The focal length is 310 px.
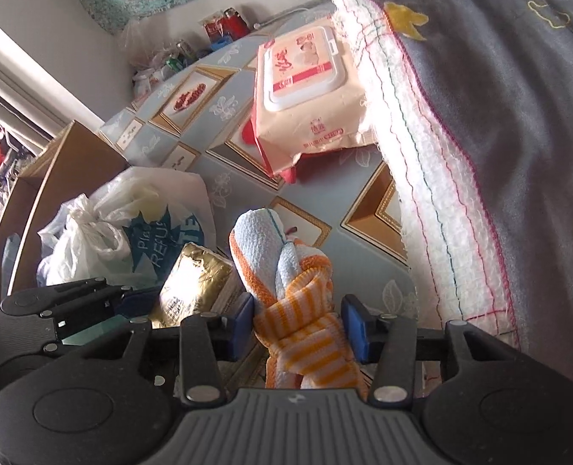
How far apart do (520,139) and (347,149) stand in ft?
0.502

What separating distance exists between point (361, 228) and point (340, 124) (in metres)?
0.086

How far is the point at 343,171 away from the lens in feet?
0.873

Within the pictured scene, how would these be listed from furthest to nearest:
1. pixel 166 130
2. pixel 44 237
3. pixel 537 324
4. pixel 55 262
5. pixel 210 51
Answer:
pixel 210 51 → pixel 166 130 → pixel 44 237 → pixel 55 262 → pixel 537 324

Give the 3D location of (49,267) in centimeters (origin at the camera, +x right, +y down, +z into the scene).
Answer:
(-24.6, 3.8, 26.1)

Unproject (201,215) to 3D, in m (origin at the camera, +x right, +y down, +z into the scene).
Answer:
(-0.081, -0.016, 0.297)

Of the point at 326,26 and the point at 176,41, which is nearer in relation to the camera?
the point at 326,26

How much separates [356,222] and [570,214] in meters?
0.156

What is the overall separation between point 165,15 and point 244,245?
1930 millimetres

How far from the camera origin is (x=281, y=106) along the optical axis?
0.869 ft

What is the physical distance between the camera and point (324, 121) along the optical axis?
247 millimetres

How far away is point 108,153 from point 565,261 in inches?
21.50

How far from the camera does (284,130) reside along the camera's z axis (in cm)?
25.9

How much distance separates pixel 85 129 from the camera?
1.287 feet

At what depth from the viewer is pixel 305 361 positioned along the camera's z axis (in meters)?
0.119

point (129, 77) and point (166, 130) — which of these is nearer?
point (166, 130)

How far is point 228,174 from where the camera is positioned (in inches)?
13.19

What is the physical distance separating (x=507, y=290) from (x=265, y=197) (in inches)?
8.71

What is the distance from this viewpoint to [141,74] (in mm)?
1609

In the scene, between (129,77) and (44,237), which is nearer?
(44,237)

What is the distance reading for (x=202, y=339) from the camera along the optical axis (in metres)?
0.080

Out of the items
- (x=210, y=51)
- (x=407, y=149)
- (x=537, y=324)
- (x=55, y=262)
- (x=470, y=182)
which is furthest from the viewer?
(x=210, y=51)

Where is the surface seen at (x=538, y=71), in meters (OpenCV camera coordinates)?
(0.194, -0.124, 0.164)
